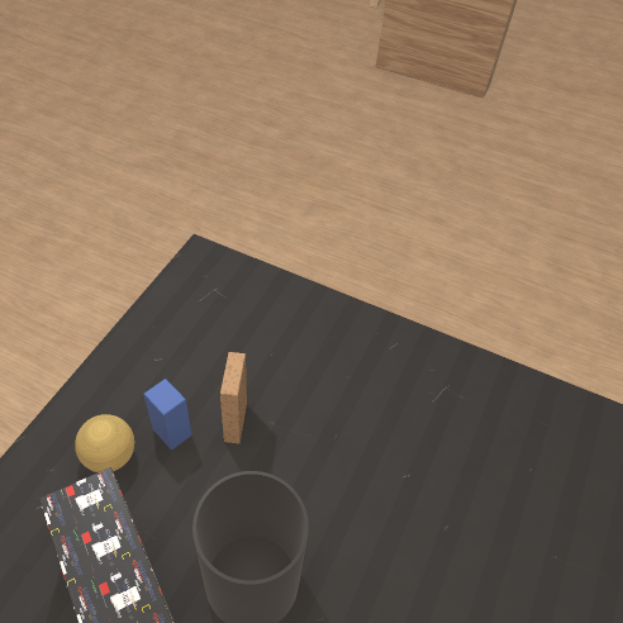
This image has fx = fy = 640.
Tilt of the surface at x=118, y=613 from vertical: 90 deg
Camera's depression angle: 51 deg
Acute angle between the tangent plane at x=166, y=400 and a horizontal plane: 0 deg
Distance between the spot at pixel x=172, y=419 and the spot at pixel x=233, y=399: 8.1 cm
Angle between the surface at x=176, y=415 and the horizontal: 90 deg
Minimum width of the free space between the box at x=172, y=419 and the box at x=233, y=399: 4.1 cm
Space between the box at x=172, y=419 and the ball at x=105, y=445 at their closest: 2.6 cm
